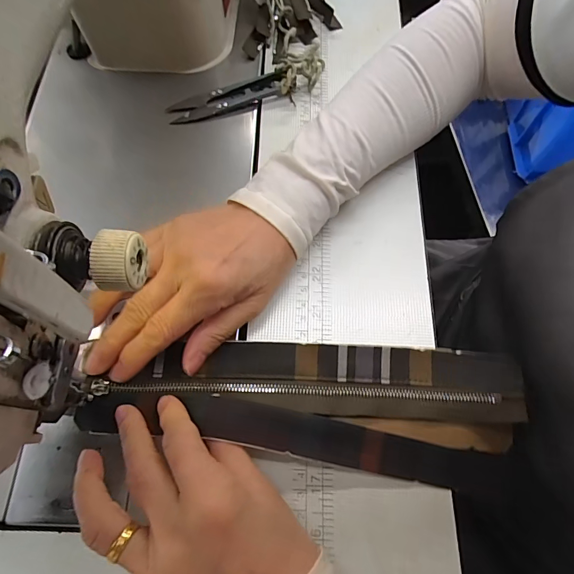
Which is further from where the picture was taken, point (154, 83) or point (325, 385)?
point (154, 83)

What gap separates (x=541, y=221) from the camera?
20.1 cm

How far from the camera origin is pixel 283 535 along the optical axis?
6.74 inches

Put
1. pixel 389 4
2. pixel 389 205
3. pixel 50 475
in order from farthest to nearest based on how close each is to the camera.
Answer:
pixel 389 4 > pixel 389 205 > pixel 50 475

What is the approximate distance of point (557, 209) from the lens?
0.628 ft

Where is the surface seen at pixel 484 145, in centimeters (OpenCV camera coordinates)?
(31.7, -22.6, 61.8)

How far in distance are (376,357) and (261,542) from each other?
0.376 feet

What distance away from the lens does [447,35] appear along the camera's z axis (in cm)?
25.2

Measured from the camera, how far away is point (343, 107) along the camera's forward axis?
0.253 m

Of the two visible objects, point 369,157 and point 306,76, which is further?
point 306,76

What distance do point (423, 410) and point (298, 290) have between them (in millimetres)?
105

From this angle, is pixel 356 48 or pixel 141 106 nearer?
pixel 141 106

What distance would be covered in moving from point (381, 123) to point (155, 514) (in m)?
0.250

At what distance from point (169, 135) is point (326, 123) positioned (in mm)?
127

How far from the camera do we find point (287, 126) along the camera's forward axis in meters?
0.303

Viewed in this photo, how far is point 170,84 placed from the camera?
0.314m

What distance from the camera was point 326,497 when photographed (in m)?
0.212

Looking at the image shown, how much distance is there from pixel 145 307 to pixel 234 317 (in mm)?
49

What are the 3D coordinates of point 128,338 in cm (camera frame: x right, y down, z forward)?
(-8.9, 2.9, 21.6)

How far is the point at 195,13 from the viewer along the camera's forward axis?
11.18 inches

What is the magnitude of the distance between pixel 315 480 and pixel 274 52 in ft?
1.087

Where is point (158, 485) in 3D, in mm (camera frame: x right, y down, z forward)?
(-58, 89, 173)

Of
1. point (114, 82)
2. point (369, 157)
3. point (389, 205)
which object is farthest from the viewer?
point (114, 82)
